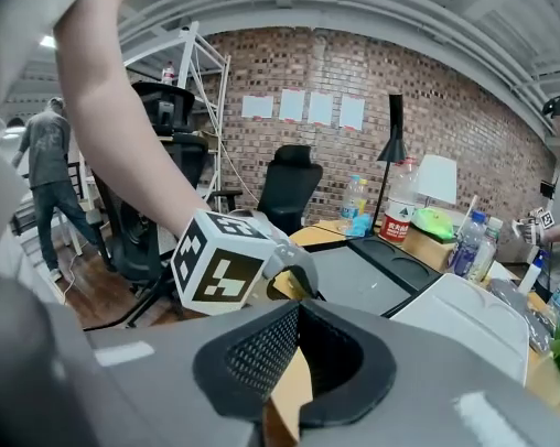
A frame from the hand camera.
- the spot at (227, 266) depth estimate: 5.1 inches
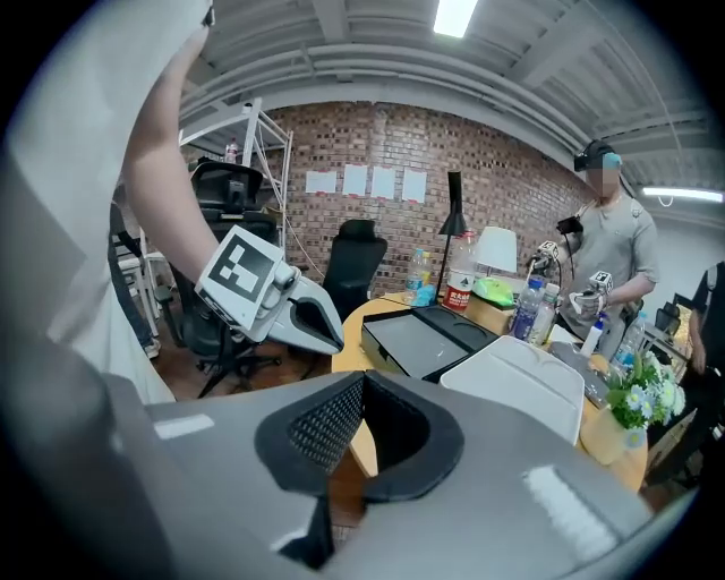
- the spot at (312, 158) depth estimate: 55.3 inches
